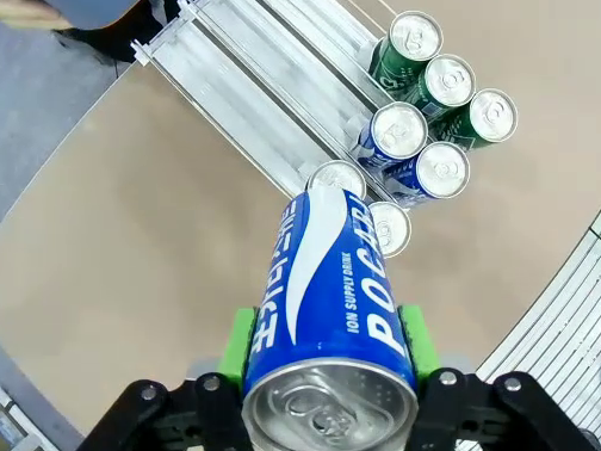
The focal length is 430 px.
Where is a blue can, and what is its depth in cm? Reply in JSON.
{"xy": [330, 399], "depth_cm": 10.2}
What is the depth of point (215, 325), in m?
0.489
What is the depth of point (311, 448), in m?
0.109
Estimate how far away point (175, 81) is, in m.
0.492
